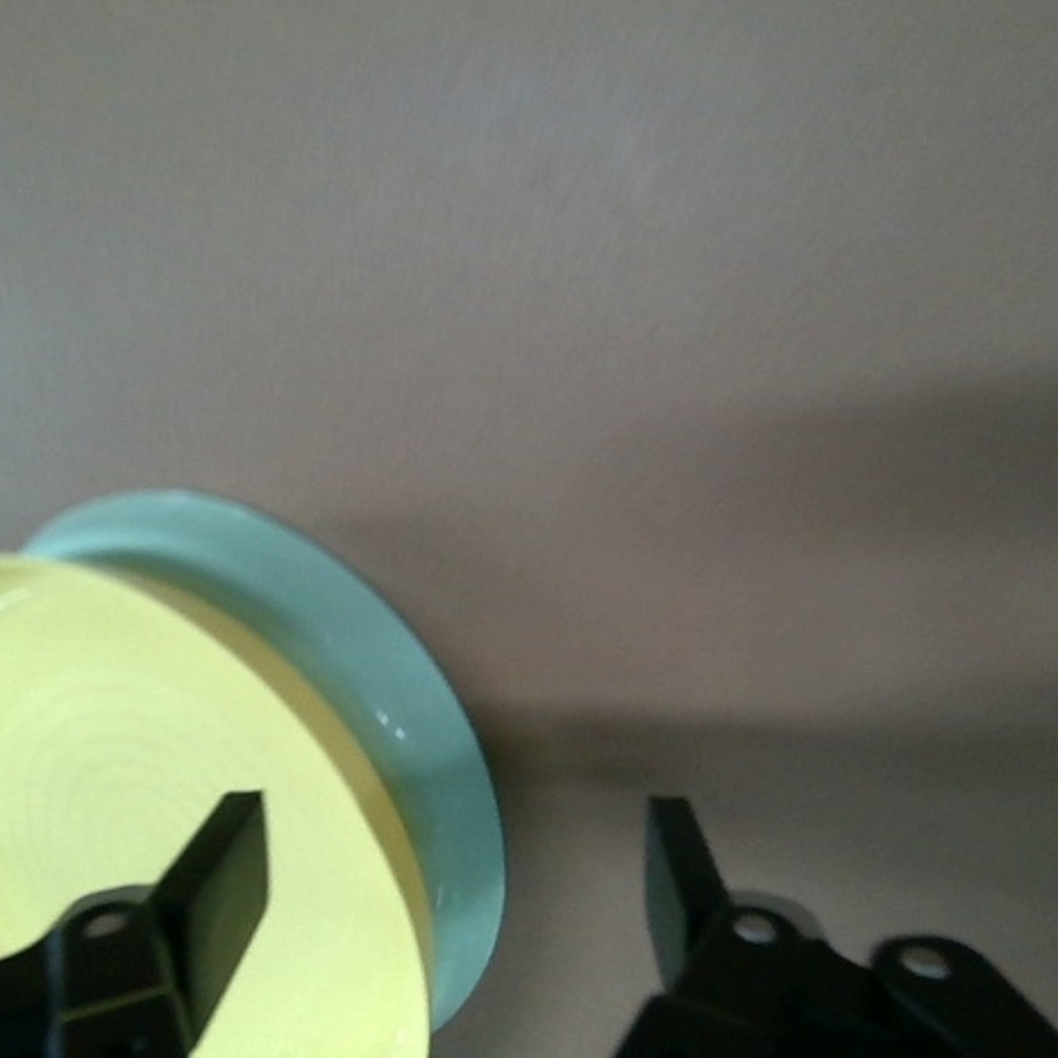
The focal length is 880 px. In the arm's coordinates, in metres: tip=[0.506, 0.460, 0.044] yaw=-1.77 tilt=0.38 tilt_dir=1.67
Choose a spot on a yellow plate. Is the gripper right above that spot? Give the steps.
Yellow plate: pixel (44, 723)
Going straight down, the gripper lands at: (550, 720)
Gap right in the picture ≈ -0.153 m
Gap up in the picture ≈ -0.021 m
Picture right, in the arm's axes = (cos(yaw), sin(yaw)) = (cos(-1.77), sin(-1.77)) = (-0.198, -0.980)
Picture up, in the arm's axes = (-sin(yaw), cos(yaw)) = (0.980, -0.198)
Move = gap right * picture right + gap up * picture up = -0.153 * (-0.198, -0.980) + (-0.021) * (0.980, -0.198) = (0.010, 0.154) m
Goal = tip + move = (0.506, 0.460) + (0.010, 0.154) = (0.516, 0.614) m
Distance to move = sqrt(0.010^2 + 0.154^2) = 0.154 m
Lined up (within 0.02 m)? 0.154 >= 0.02, so no
